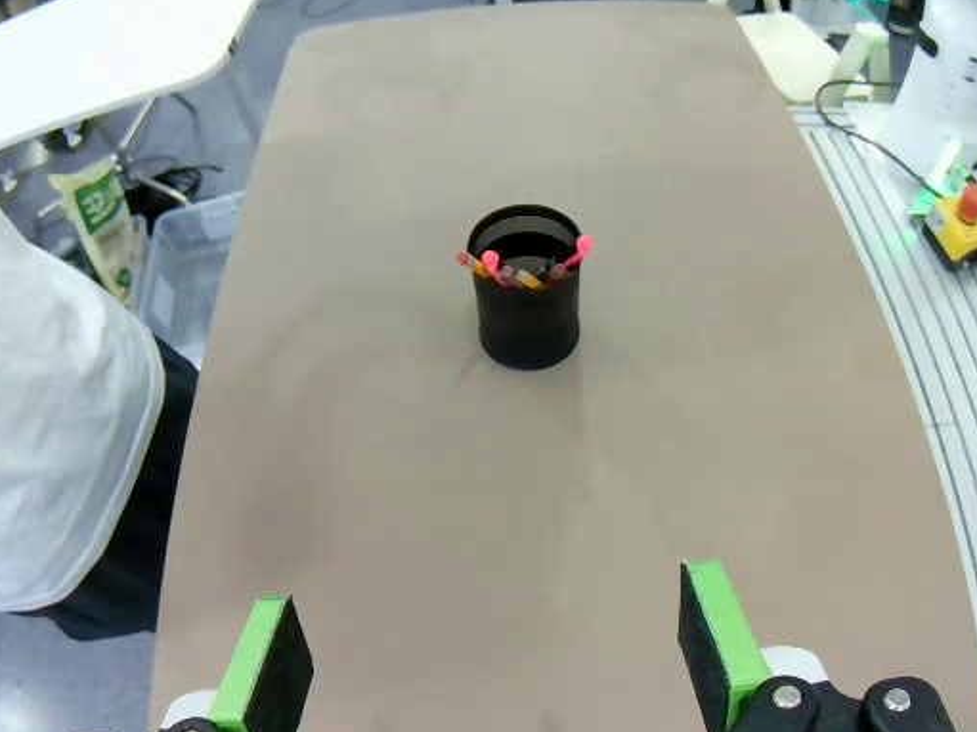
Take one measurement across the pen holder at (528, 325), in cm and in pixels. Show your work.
True size ≈ 12.3 cm
Opposite edges: (521, 207), (530, 369)
Apparent size = √((530 - 521)² + (369 - 207)²) = 162 px
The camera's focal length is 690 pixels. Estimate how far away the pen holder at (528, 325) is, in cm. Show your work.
Distance = focal length · true size / apparent size = 690 · 12.3 / 162 = 52.4 cm
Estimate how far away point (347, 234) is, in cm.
63.4
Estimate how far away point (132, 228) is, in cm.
178.8
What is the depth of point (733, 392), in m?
0.51
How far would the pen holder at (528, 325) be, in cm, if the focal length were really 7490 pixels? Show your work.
Distance = focal length · true size / apparent size = 7490 · 12.3 / 162 = 568.7 cm
